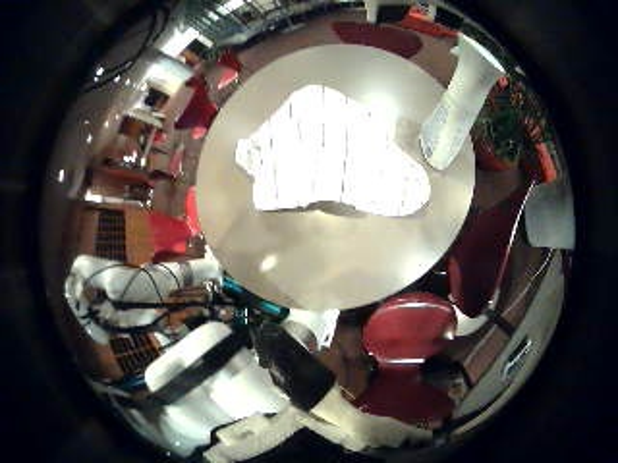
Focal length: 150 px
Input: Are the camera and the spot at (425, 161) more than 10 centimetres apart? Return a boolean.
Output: True
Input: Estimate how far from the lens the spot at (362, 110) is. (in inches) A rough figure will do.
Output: 10
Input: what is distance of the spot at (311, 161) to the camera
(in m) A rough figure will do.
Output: 0.29
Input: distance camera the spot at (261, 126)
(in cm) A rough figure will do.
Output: 39
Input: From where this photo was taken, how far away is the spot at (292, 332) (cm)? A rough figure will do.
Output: 25
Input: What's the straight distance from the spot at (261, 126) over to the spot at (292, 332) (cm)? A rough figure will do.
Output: 56
